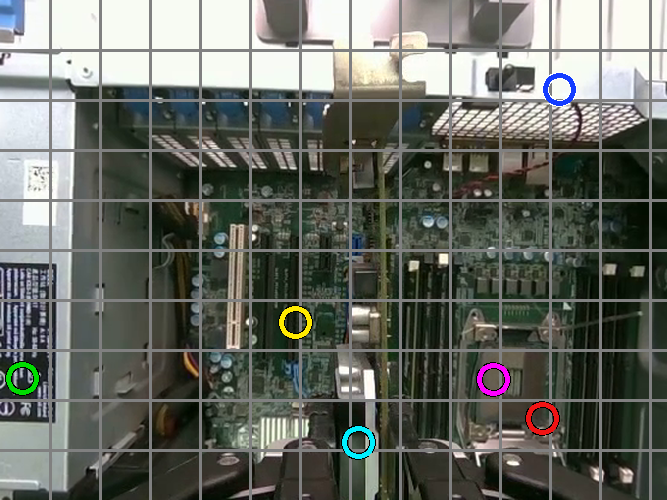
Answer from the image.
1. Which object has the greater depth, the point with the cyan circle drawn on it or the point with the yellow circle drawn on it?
the point with the yellow circle drawn on it
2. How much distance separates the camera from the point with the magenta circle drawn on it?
0.332 metres
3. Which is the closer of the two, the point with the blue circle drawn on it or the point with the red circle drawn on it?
the point with the blue circle drawn on it
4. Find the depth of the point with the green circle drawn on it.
0.185 metres
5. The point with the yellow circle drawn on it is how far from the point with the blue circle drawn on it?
0.216 metres
